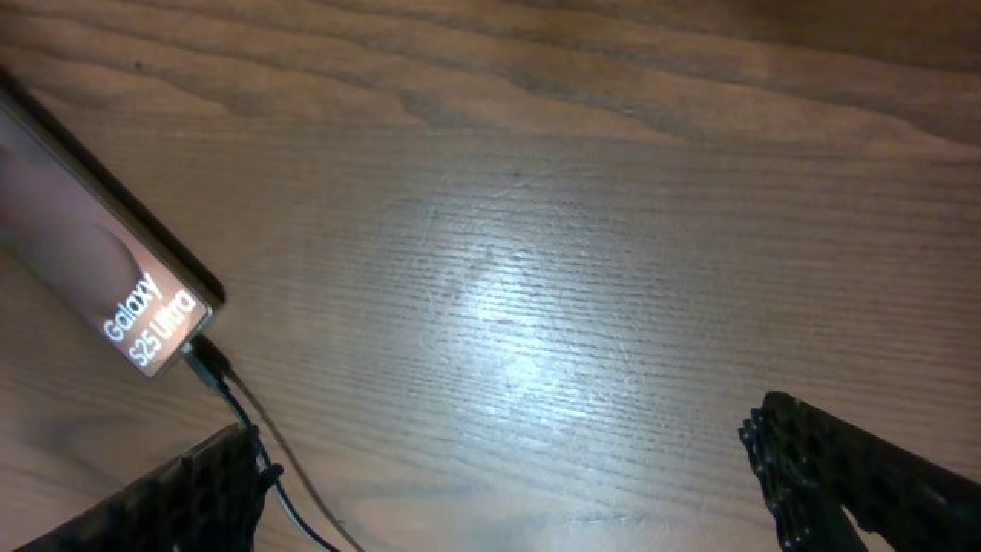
**Does aligning the hand with the phone involve moving right?**
Nope

**How far must the jaws travel forward to reach the level of the phone? (Unit: centimeters)**
15.7 cm

